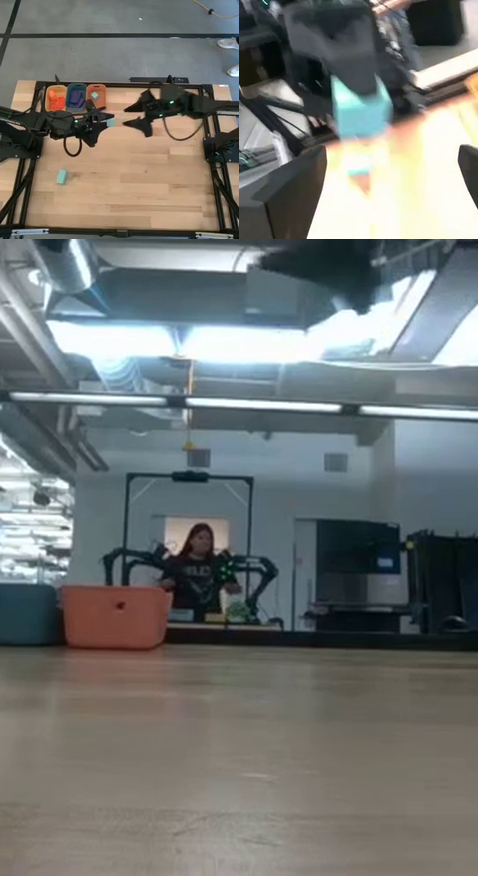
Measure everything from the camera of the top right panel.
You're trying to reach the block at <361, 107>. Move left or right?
left
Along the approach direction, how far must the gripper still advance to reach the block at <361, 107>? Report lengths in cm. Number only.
2.5
